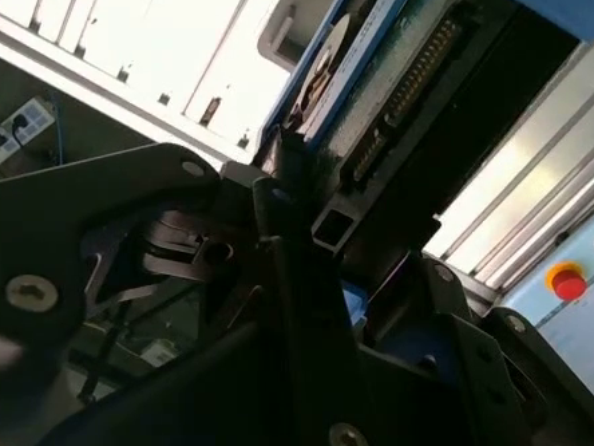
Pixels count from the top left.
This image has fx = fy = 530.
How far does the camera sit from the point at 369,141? 11.2 centimeters
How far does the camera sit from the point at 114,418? 6.1 centimeters
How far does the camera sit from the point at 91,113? 134.2 centimeters
